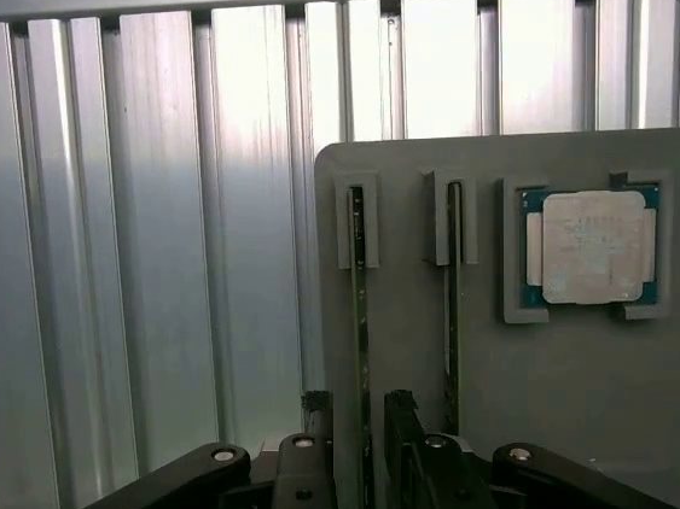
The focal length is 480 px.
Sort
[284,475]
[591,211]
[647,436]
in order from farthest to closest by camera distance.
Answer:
[647,436], [591,211], [284,475]

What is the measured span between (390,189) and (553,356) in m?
0.10

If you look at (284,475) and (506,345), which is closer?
(284,475)

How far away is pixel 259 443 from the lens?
214 millimetres

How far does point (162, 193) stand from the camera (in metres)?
0.21

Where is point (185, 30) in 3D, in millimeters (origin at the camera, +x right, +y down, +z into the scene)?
(-65, -95, 200)

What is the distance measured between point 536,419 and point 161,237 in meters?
0.18

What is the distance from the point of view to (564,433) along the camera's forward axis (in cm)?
20.1

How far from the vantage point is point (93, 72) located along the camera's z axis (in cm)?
20.2

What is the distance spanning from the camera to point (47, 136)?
20.5 cm

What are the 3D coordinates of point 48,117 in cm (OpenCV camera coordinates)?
(-12.7, -6.0, 20.4)

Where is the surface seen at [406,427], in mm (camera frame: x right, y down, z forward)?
(17, 44, 119)

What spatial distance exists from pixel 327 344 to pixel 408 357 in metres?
0.04

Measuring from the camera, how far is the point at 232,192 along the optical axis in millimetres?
205

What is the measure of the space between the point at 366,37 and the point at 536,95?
0.245 ft

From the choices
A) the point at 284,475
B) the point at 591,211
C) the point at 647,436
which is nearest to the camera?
the point at 284,475

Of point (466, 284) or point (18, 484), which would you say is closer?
point (466, 284)

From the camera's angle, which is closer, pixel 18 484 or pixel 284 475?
pixel 284 475

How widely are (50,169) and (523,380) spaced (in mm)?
224

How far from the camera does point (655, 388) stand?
0.652 feet

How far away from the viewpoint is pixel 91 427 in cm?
21.5

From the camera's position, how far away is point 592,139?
0.632 feet

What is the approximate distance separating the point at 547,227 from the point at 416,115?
70 millimetres
